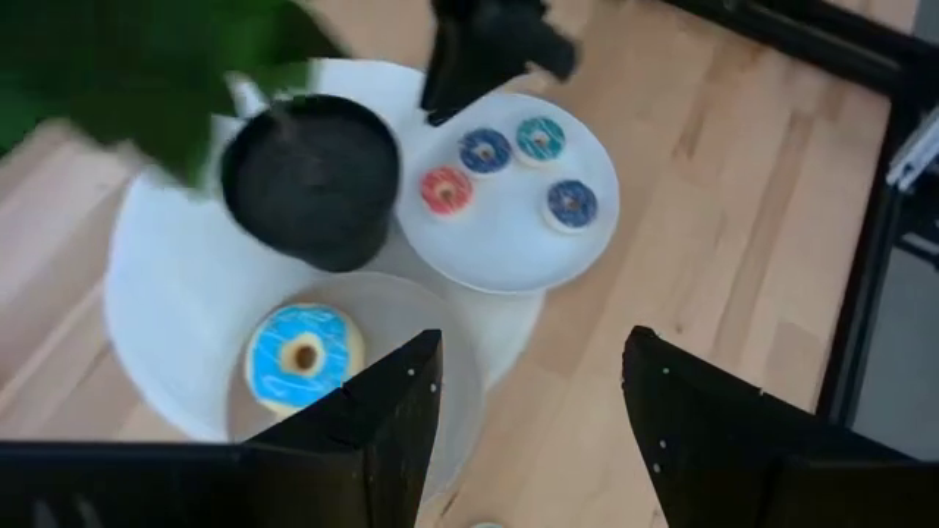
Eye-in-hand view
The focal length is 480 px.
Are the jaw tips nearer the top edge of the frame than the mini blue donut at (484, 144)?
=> No.
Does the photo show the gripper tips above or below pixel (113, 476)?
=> In the photo, the gripper tips are above pixel (113, 476).
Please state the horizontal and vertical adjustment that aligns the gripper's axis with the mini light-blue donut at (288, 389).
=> The gripper should go 0.142 meters left and 0.138 meters down.
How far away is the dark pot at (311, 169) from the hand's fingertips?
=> Close to 0.268 meters.
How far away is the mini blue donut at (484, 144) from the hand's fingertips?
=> Close to 0.344 meters.
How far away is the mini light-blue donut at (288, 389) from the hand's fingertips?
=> Close to 0.273 meters.
